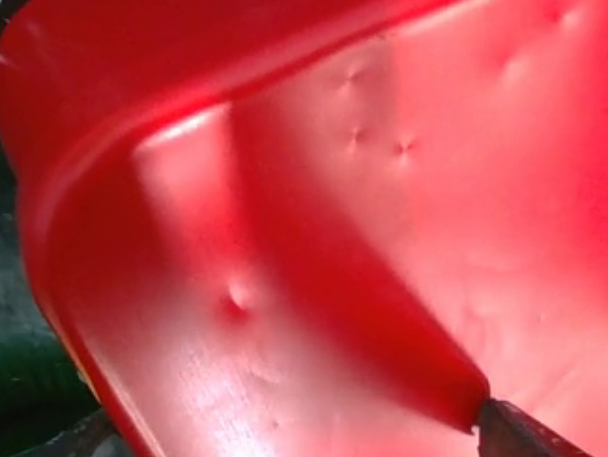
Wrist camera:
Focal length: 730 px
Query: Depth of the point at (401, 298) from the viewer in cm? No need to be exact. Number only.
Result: 12
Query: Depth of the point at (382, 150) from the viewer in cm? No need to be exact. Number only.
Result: 10
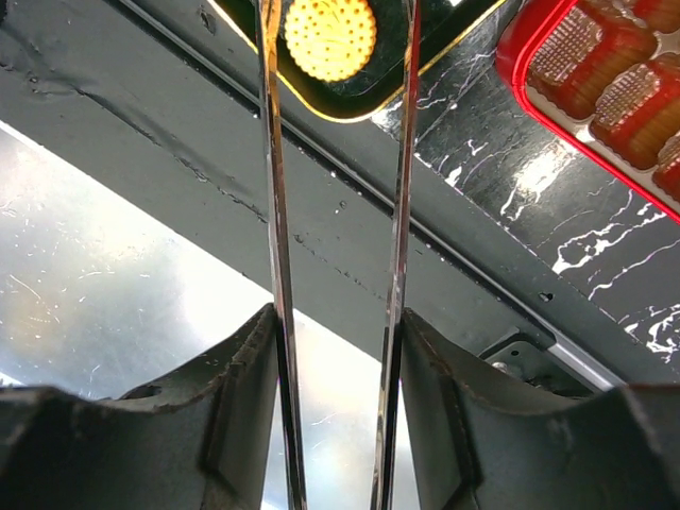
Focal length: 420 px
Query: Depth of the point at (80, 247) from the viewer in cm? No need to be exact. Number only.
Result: 35
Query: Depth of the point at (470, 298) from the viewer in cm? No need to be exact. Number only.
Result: 32
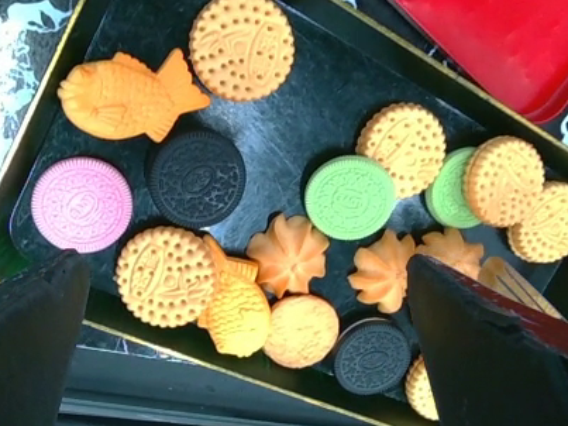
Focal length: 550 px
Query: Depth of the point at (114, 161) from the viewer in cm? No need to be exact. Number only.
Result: 25
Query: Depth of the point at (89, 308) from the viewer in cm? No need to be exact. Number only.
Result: 25
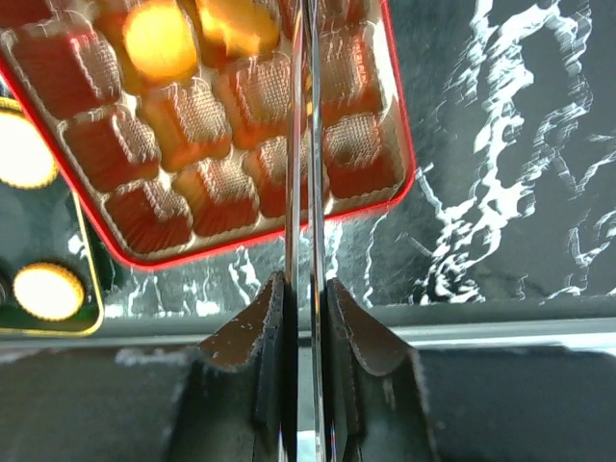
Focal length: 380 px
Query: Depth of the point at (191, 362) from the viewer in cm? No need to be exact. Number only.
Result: 4
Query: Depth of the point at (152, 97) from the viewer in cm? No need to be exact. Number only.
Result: 23
